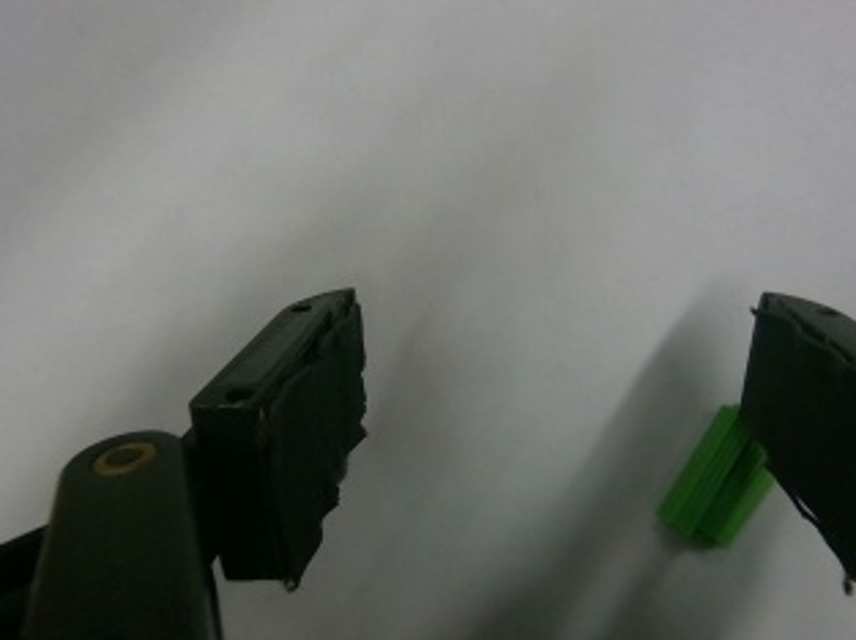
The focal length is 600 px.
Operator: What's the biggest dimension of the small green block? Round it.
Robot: approx. 2 cm
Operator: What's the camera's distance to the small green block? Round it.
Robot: approx. 11 cm
